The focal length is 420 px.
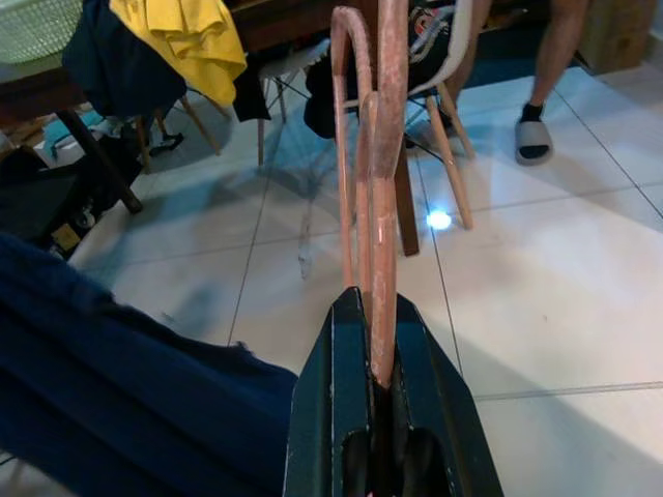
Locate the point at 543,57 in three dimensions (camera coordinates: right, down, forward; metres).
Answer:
(0.622, -0.555, 1.240)

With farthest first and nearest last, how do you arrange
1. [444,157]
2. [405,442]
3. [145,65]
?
1. [444,157]
2. [145,65]
3. [405,442]

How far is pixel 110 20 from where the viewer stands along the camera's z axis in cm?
70.6

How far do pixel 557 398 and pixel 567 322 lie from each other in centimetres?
17.9

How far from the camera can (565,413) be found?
806mm

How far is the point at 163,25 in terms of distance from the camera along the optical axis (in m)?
0.658

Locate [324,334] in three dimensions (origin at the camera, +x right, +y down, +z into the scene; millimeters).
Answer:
(-1, 18, 84)

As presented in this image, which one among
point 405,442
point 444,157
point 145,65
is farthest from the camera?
point 444,157

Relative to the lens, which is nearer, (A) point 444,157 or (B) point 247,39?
(B) point 247,39

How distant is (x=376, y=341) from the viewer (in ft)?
0.248

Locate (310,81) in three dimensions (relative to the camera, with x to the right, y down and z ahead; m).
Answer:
(-0.054, -0.400, 1.027)

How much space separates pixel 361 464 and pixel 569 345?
38.63 inches

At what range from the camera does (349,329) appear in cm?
8.1

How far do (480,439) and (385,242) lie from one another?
0.036 metres

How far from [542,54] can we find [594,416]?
39.36 inches

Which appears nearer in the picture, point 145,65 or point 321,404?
point 321,404

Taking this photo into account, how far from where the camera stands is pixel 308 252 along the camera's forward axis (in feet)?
4.173

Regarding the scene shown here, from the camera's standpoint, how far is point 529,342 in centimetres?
91.7

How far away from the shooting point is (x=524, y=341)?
919 millimetres

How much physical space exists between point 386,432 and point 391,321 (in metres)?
0.019

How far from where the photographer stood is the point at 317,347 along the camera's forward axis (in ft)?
0.273

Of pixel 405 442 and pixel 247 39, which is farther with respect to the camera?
pixel 247 39

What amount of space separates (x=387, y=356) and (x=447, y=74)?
3.199 feet
